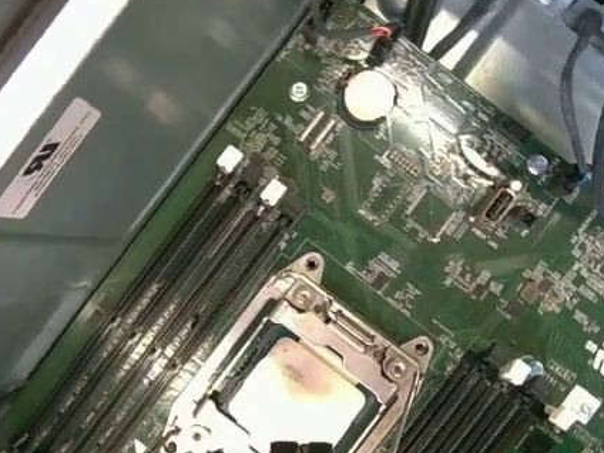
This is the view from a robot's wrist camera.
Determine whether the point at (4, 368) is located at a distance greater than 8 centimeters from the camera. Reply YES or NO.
YES
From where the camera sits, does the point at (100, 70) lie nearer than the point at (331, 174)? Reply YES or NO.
YES
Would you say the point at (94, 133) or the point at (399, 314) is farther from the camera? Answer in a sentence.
The point at (399, 314), it's more distant.
